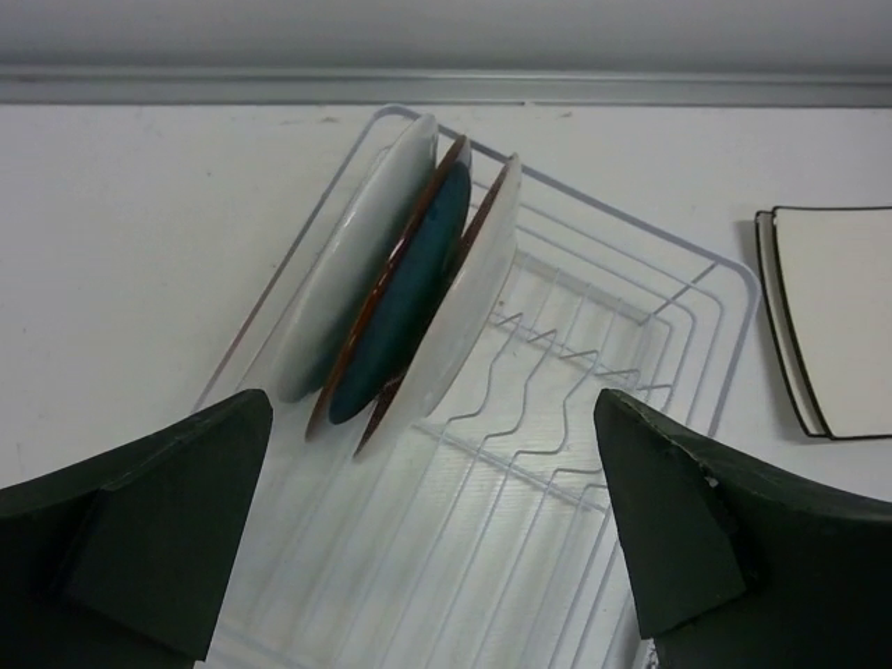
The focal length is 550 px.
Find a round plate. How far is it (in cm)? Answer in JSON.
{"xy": [367, 233], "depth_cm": 24.8}
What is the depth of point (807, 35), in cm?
54.4
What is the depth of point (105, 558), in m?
0.080
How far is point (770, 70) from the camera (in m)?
0.577
